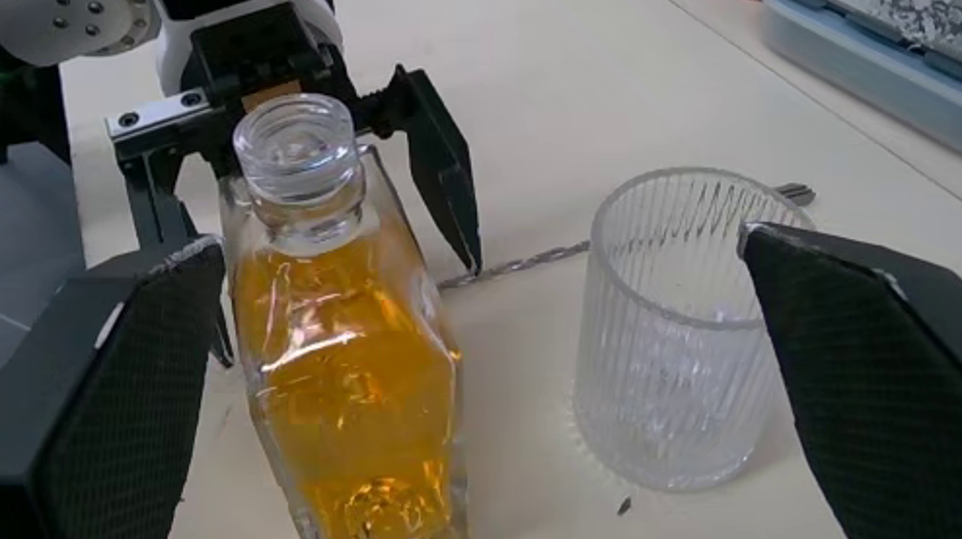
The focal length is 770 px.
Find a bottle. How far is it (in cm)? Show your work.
Pixel: (349, 360)
Endpoints: (244, 369), (438, 304)
Span in the image = √((438 − 244)² + (369 − 304)²) = 205 px
Actual span ≈ 5.0 cm
Distance = focal length × actual span ÷ span in the image = 770 × 5.0 ÷ 205 = 18.8 cm
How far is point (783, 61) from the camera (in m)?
0.45
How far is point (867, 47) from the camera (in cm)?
39.7
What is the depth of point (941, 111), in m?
0.37
